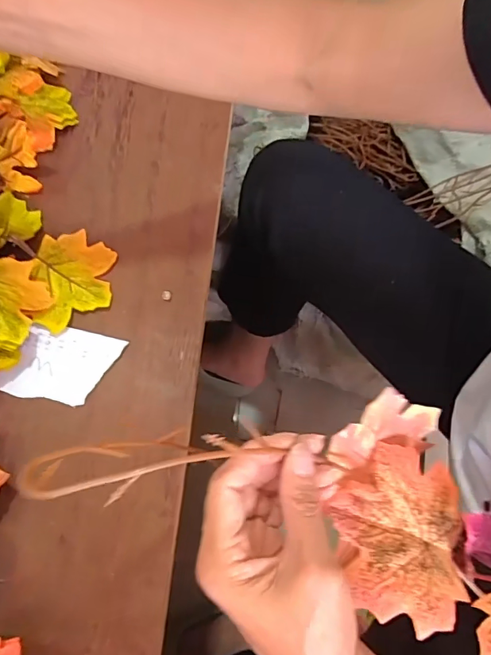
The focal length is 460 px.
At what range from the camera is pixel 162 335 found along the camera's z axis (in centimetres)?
38.8

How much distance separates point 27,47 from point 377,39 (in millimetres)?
215

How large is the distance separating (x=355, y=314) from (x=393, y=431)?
0.230 m

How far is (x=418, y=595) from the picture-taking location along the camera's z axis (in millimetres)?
232

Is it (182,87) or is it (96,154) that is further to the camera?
(96,154)

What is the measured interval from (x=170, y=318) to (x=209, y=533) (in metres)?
0.217

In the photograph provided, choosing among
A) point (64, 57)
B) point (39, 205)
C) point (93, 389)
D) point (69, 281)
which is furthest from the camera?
point (39, 205)

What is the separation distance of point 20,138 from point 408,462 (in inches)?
17.97

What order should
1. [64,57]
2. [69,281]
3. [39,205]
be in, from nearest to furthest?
[64,57], [69,281], [39,205]

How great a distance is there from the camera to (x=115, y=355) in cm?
37.7

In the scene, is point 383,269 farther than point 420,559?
Yes

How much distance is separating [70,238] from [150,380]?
0.516ft

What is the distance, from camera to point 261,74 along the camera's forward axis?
31.4 centimetres

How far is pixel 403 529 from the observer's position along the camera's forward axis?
25.7 centimetres

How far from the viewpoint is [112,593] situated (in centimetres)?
30.1

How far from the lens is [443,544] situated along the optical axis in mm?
259

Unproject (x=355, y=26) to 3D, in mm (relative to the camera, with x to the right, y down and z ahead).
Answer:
(65, -181, 293)

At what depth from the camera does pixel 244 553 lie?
0.210 meters

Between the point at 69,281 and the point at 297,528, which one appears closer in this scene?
the point at 297,528

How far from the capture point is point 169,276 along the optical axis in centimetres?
41.1

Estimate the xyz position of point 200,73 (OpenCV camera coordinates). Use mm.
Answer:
(-31, -167, 311)

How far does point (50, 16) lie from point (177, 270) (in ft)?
0.654

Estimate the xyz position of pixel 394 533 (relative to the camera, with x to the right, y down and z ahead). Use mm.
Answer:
(82, 115, 253)
